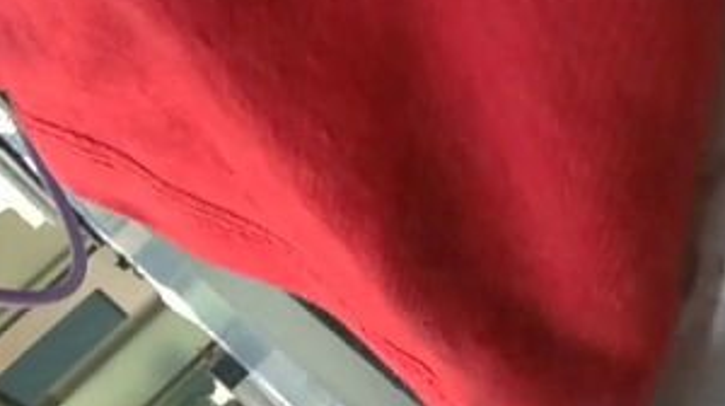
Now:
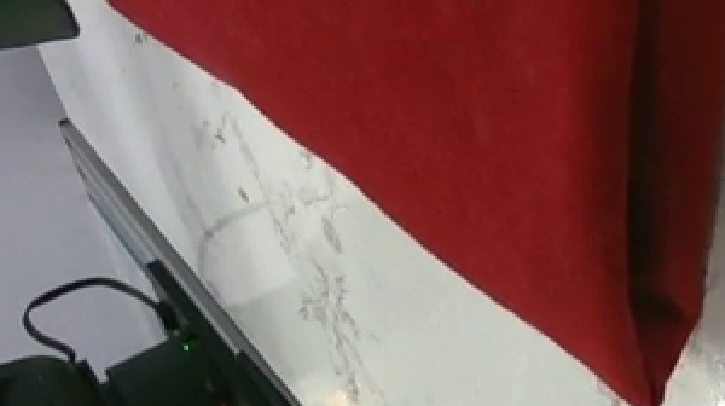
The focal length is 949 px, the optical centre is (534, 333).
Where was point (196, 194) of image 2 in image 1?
out of view
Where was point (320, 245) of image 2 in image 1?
out of view
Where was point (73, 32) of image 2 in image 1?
out of view
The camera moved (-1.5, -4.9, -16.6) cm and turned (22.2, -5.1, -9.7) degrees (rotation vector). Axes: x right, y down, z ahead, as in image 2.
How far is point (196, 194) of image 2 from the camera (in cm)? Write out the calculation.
Match in image 1: out of view, so can't triangulate
Estimated depth ≈ 46.0 cm
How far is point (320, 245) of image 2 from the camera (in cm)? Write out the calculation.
Match in image 1: out of view, so can't triangulate
Estimated depth ≈ 32.9 cm
